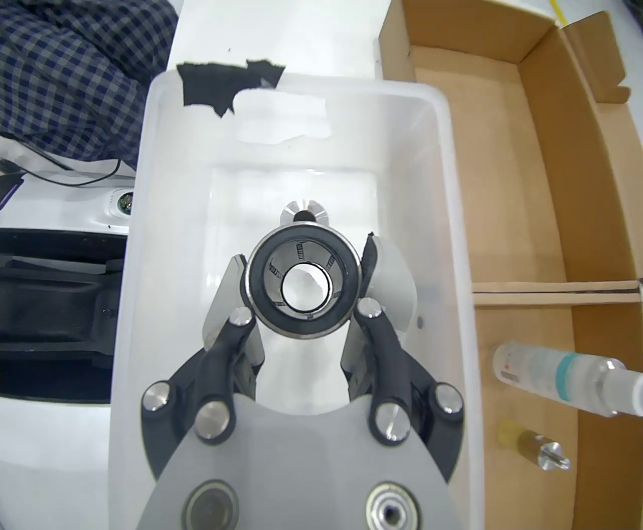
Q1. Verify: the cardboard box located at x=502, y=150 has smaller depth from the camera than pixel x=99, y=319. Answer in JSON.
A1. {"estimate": true}

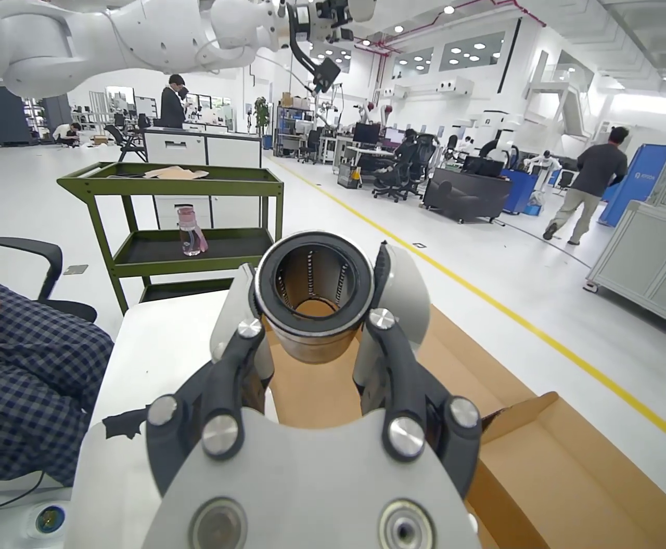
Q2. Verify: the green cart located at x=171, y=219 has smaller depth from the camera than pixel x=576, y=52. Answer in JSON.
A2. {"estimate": true}

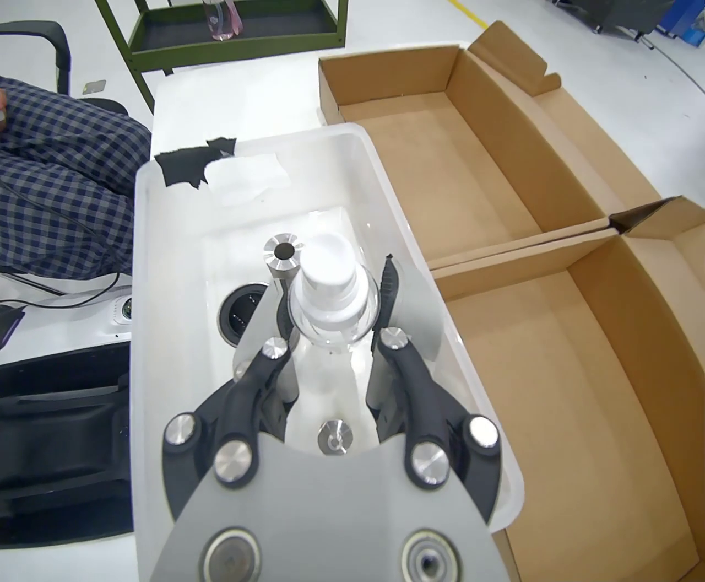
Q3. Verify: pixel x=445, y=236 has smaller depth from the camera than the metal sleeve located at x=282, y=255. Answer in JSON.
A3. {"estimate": false}

